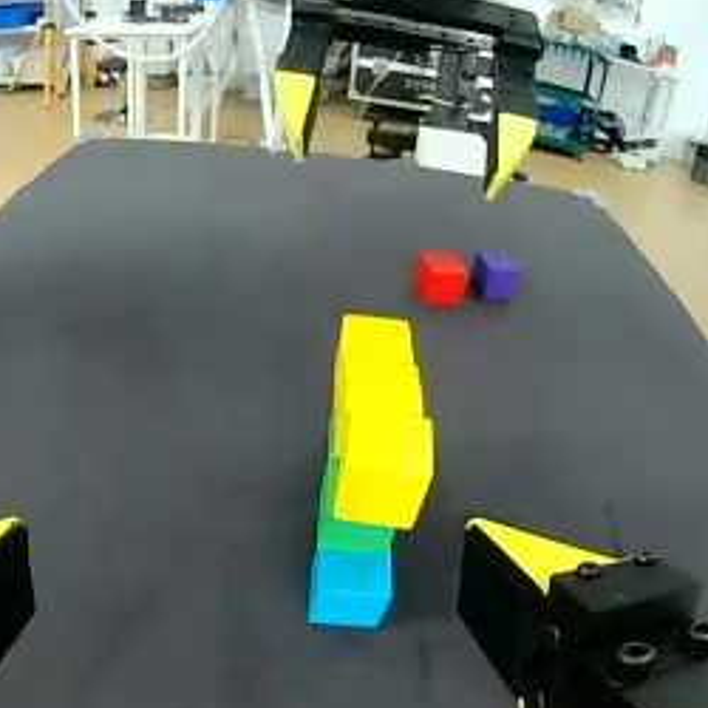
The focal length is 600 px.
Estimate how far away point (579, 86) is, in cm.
379.2
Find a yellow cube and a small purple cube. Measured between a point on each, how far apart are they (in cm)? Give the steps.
Yellow cube: at (383, 474), depth ≈ 19.4 cm
Small purple cube: at (497, 276), depth ≈ 45.0 cm
Offset in the image plane ≈ 16.7 cm
Depth offset = 45.0 - 19.4 = 25.6 cm
Total distance = √(offset in the image plane² + depth offset²) = √(16.7² + 25.6²) = 30.6 cm
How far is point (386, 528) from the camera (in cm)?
22.6
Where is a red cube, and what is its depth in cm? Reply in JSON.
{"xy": [440, 276], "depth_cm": 43.8}
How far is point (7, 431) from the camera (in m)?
0.309
